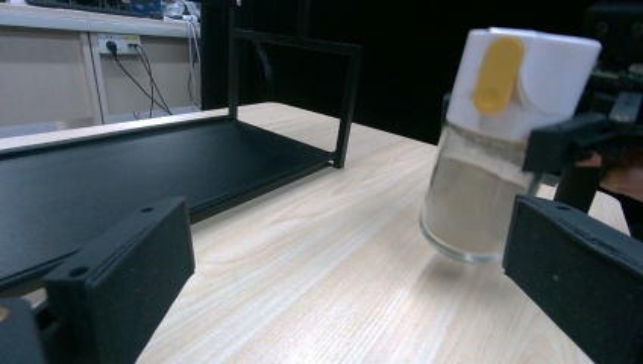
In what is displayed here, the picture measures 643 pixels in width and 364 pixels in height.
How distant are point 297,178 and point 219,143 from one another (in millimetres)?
116

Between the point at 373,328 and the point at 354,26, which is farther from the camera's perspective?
the point at 354,26

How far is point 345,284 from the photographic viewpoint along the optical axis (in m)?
0.204

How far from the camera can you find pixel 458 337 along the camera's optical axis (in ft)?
0.577

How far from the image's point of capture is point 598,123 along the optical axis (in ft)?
0.552

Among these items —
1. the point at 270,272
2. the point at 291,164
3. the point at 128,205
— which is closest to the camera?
the point at 270,272

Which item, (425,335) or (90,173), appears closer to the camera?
(425,335)

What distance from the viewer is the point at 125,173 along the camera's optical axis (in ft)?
0.970

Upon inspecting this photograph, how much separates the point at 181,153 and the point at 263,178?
11.1 cm

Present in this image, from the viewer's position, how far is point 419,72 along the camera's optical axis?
1.054 meters

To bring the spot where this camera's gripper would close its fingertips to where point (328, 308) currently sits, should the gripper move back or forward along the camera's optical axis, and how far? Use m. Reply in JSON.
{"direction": "forward", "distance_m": 0.071}

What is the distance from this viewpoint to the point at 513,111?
148 mm

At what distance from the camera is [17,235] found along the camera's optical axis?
0.204m

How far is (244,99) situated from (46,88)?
2.509ft

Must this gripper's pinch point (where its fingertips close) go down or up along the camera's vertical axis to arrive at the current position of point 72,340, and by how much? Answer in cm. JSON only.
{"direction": "down", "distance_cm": 2.0}

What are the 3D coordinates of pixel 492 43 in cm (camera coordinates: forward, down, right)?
(14.1, -6.0, 7.5)

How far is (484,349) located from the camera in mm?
170

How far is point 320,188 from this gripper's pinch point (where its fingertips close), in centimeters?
21.4

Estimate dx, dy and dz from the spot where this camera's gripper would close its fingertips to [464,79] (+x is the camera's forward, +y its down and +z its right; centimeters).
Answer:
(4.6, -5.6, 6.0)

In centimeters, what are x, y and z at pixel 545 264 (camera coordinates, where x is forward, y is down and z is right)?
(7.7, 2.0, 5.3)

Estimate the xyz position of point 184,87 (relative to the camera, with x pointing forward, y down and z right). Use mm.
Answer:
(1686, -485, -698)

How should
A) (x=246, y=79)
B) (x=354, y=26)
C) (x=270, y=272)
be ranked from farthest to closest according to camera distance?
(x=246, y=79) → (x=354, y=26) → (x=270, y=272)

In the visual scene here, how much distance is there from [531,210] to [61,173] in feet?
1.122

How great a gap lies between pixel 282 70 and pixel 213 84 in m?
0.369

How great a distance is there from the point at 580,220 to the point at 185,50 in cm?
183.3

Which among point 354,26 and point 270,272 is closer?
point 270,272

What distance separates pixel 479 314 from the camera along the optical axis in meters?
0.194
